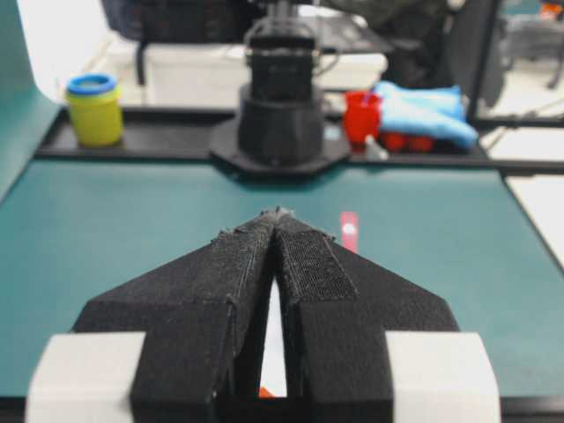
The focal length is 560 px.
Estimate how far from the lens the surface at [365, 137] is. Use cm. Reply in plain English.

From the viewpoint of this photo, the surface at [365, 137] is 82.6cm away.

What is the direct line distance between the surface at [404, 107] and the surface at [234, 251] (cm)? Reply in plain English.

Measured point to point, the surface at [404, 107] and the surface at [234, 251] are 80.1cm apart.

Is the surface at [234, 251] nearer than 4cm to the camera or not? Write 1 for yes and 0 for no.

0

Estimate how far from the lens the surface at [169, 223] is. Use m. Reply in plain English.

In this image, the depth of the surface at [169, 223] is roughly 0.653m.

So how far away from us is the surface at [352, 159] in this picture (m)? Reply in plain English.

The camera sees the surface at [352, 159] at a depth of 0.773m.

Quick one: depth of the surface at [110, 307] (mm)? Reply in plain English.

From the viewpoint of this photo, the surface at [110, 307] is 67mm away.

